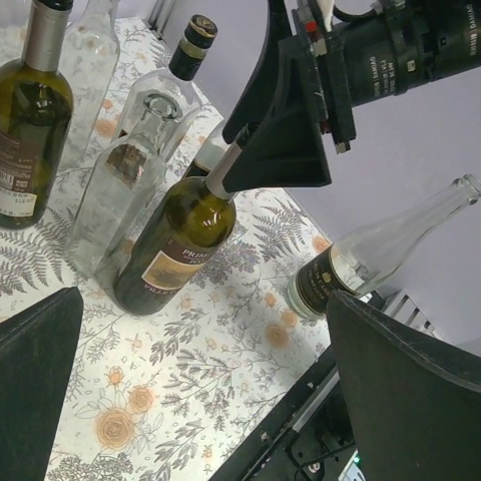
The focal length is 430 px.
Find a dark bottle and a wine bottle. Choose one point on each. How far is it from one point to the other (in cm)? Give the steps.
Dark bottle: at (187, 229), depth ≈ 39.2 cm
Wine bottle: at (28, 109), depth ≈ 37.4 cm
Offset in the image plane ≈ 17.3 cm
Depth offset = 39.2 - 37.4 = 1.8 cm
Total distance = √(offset in the image plane² + depth offset²) = √(17.3² + 1.8²) = 17.4 cm
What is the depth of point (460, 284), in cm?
72.7
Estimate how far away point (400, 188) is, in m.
0.729
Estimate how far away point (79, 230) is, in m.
0.472
